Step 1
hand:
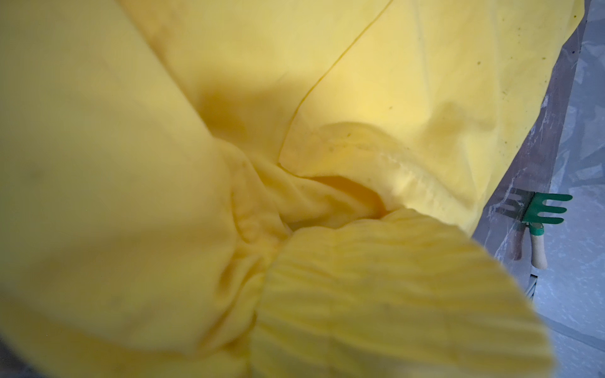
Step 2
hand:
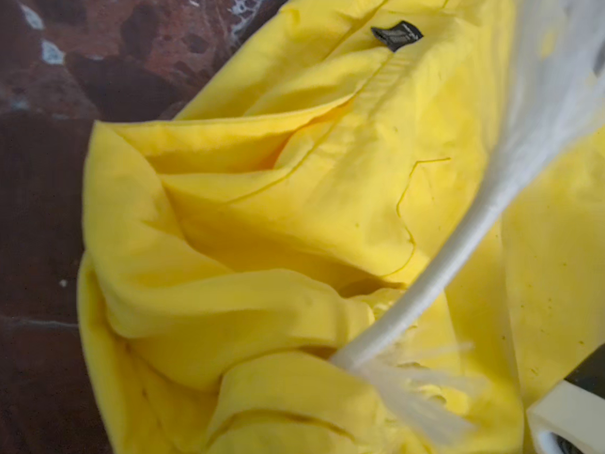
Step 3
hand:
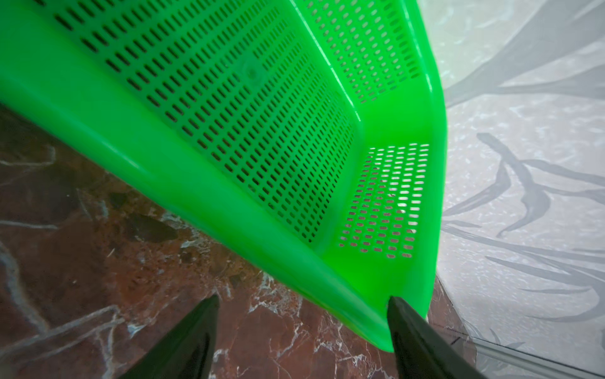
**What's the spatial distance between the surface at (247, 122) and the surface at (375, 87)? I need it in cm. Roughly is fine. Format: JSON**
{"result_cm": 17}

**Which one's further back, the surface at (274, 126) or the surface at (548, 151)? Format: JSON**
{"result": "surface at (548, 151)"}

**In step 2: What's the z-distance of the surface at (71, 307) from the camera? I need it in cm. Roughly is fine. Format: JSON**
{"result_cm": 10}

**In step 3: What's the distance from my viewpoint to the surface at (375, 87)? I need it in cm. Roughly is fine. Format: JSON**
{"result_cm": 25}

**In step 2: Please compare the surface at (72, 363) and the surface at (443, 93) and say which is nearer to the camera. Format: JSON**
{"result": "surface at (72, 363)"}

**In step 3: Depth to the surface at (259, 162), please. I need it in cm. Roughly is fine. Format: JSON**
{"result_cm": 18}

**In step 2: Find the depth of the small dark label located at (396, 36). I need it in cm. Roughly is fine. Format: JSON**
{"result_cm": 17}

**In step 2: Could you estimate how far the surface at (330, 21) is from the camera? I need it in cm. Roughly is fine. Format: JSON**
{"result_cm": 16}

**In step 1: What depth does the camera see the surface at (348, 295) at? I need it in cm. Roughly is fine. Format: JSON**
{"result_cm": 6}

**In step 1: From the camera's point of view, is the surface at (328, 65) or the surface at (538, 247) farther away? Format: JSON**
{"result": "surface at (538, 247)"}

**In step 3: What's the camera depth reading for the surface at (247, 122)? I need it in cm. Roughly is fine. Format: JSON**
{"result_cm": 17}

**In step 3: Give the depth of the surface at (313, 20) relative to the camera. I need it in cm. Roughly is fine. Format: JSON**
{"result_cm": 22}

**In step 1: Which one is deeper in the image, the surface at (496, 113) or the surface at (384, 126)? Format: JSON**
{"result": "surface at (496, 113)"}

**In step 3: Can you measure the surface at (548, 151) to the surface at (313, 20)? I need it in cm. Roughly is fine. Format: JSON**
{"result_cm": 31}

